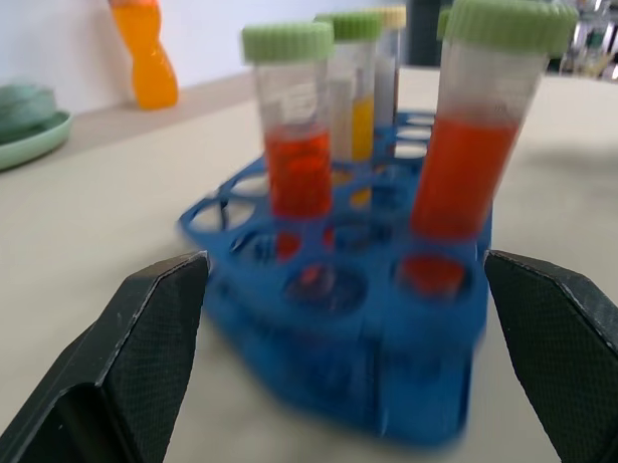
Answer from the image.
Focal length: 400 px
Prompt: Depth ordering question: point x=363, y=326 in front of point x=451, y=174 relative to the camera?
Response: yes

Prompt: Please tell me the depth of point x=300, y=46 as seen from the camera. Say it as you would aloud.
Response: thirteen centimetres

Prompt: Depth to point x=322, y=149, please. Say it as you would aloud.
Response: sixteen centimetres

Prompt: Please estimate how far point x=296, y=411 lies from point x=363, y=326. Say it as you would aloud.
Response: five centimetres

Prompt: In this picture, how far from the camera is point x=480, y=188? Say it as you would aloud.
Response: fourteen centimetres

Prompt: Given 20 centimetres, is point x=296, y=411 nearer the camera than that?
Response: yes

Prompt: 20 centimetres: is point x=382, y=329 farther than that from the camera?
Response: no

